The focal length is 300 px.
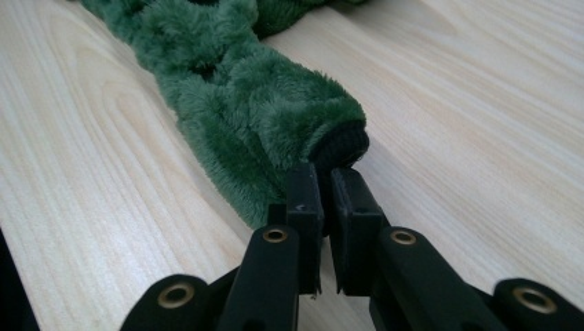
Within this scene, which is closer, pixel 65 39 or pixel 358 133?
pixel 358 133

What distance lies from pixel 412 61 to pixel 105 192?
168 mm

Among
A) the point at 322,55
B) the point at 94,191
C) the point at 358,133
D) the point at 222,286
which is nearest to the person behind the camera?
the point at 222,286

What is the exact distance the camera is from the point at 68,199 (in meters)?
0.132

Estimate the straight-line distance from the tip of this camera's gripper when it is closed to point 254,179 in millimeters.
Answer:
27

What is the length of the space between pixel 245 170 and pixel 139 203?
64 mm

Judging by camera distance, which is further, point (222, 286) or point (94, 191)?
point (94, 191)

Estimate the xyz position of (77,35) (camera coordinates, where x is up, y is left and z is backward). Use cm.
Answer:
(8.1, 13.4, -18.6)

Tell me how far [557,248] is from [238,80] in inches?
5.29

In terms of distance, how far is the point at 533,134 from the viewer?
139 millimetres

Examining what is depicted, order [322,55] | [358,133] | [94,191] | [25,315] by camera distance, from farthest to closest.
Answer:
[322,55] > [94,191] > [25,315] > [358,133]

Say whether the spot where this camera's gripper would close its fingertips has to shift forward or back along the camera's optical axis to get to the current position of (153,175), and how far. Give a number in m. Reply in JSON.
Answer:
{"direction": "forward", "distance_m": 0.023}

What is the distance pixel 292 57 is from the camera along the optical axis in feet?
0.554

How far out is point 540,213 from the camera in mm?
121

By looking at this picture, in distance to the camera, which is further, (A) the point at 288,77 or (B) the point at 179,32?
(B) the point at 179,32

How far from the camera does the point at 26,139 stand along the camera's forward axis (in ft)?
0.488

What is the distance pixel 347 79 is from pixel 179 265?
120 mm

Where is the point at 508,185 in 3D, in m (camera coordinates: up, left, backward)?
(-0.009, -0.093, -0.128)

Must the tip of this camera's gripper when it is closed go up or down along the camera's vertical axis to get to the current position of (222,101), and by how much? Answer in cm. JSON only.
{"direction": "up", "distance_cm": 2.9}

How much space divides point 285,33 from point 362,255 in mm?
148

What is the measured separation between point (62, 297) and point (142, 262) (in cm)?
3.1

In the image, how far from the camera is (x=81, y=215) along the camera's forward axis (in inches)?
5.05

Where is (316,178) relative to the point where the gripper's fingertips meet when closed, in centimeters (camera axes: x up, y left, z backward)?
(0.3, 0.2, 3.1)

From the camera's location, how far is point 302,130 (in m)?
0.090

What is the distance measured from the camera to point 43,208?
0.429 ft

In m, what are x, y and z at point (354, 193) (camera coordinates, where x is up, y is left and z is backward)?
(-0.007, -0.016, -0.077)

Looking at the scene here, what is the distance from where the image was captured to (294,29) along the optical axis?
0.179 m
